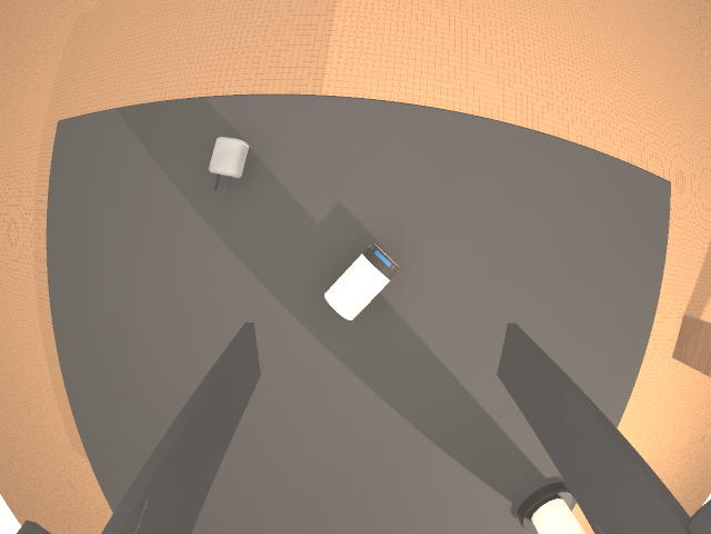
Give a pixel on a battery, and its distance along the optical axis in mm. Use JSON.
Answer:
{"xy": [361, 282], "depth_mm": 255}

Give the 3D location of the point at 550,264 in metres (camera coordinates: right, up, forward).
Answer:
(0.197, 0.003, 0.283)

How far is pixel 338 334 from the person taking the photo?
295mm

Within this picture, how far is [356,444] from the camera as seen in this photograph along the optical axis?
1.028ft

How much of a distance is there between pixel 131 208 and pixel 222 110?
0.468ft

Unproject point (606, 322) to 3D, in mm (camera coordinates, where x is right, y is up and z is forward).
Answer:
(293, -64, 291)

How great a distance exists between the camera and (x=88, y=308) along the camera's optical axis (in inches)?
11.74

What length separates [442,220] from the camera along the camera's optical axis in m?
0.280

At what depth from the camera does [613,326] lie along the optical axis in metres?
0.292

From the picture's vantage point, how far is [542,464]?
320mm

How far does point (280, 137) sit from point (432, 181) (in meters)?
0.144

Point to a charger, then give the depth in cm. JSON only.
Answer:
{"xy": [228, 159], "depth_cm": 24.9}

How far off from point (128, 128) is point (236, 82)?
0.832 meters

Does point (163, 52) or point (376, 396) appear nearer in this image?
point (376, 396)

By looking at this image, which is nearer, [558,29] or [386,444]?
[386,444]

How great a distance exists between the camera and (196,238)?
0.935ft

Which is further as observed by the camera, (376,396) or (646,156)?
(646,156)

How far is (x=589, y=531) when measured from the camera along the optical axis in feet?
4.072

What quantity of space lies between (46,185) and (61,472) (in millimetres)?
1962
